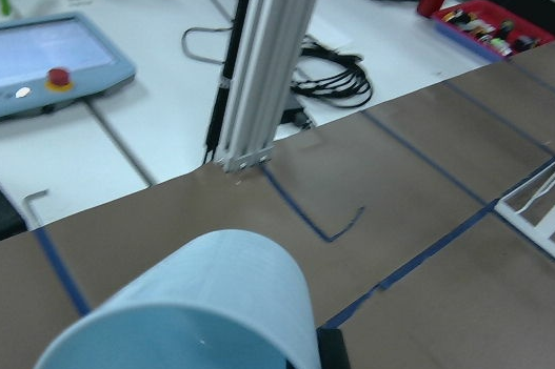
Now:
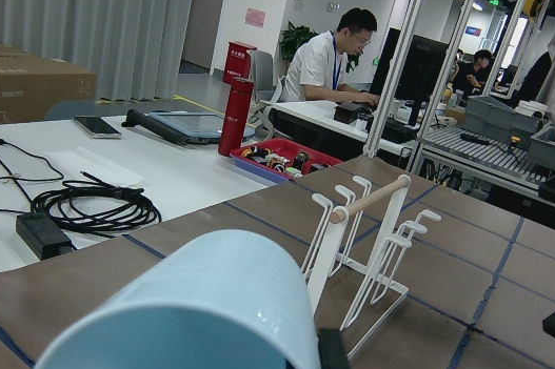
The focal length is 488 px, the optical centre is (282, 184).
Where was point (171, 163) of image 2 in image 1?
[372, 23]
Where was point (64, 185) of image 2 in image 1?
hidden
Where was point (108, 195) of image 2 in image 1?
[323, 57]
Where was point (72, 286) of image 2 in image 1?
[331, 162]
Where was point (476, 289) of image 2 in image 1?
out of view
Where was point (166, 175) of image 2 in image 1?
[370, 37]
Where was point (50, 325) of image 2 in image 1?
[324, 198]
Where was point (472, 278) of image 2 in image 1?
out of view
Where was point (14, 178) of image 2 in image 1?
hidden
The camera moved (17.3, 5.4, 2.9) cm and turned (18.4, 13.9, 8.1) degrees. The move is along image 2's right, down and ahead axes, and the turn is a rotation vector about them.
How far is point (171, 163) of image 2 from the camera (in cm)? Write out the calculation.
In image 1: (372, 23)
Lens distortion: small
Corrected for the turn = (372, 23) rotated by (-18.4, -13.9, -8.1) degrees = (239, 184)
Parallax in x = 239 - 171 = 68 px
Pixels from centre = 239 - 282 = -43 px
Depth = (focal length * move right - pixels from centre * move ahead) / parallax = (488 * 17.3 - (-43) * 2.9) / 68 = (8442.4 - (-124.7)) / 68 = 8567.1 / 68 = 126.0 cm
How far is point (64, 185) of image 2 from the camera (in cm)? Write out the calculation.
In image 1: hidden, so can't triangulate
Estimated depth ≈ 98.8 cm
